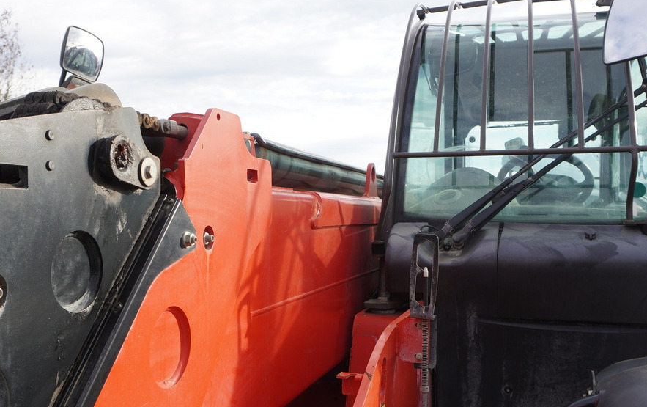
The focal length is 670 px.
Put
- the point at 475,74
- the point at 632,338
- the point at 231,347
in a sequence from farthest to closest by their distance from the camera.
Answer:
the point at 475,74, the point at 632,338, the point at 231,347

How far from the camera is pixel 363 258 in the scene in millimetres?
3407

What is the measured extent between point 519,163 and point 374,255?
2.56ft

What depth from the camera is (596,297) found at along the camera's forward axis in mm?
2484

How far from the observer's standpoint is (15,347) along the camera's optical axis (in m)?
1.36

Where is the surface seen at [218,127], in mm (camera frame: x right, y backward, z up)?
(-319, -2031, 231)

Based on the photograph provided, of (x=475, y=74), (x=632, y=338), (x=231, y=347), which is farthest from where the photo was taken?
(x=475, y=74)

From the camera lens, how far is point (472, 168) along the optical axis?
2861 millimetres

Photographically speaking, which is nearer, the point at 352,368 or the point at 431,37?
the point at 352,368

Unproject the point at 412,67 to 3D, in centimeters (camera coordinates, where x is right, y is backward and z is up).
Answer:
(40, -307, 62)

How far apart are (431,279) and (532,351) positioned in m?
0.63

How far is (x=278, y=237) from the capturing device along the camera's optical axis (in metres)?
2.39

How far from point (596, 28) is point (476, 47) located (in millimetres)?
512

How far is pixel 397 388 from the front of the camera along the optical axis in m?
2.39

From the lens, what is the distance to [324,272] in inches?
110

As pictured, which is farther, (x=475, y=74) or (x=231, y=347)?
(x=475, y=74)

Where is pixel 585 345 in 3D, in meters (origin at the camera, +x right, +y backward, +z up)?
(0.98, -2.56, -0.53)

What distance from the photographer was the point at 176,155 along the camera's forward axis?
1.93 m

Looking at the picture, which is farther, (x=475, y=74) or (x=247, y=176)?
(x=475, y=74)

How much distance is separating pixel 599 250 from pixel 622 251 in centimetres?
8

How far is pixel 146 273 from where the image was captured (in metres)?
1.64

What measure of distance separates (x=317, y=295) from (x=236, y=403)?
72 cm

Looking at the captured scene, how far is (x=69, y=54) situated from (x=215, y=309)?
109cm
